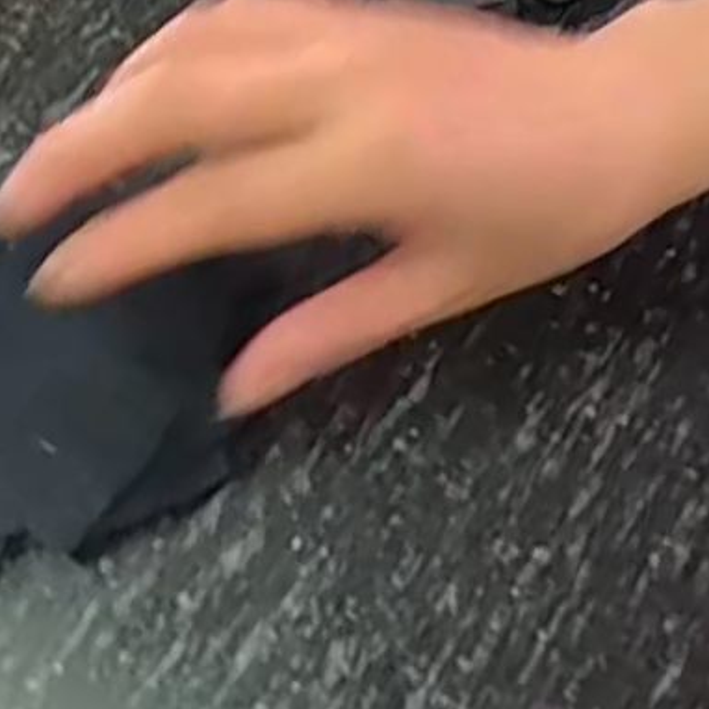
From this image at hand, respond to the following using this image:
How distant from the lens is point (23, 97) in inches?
14.22

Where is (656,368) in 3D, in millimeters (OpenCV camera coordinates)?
(83, 4, 328)

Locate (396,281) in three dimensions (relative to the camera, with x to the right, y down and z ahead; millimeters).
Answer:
(10, -17, 272)

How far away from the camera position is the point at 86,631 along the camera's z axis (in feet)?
0.991

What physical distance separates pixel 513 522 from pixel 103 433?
10.6cm

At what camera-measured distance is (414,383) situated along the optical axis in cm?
32.7

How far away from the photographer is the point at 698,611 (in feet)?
0.998

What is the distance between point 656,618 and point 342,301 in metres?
0.113

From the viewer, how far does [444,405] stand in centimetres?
32.4

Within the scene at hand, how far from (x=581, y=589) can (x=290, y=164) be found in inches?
5.21

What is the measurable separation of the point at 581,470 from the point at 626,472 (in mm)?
12

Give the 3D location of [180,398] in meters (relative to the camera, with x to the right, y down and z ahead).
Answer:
(-0.043, 0.010, 0.306)

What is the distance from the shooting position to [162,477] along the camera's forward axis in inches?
12.03

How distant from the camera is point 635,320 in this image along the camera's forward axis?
0.335 metres

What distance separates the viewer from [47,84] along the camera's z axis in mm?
363

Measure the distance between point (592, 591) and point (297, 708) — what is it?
0.253 ft

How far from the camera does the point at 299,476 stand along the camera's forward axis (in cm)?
31.7
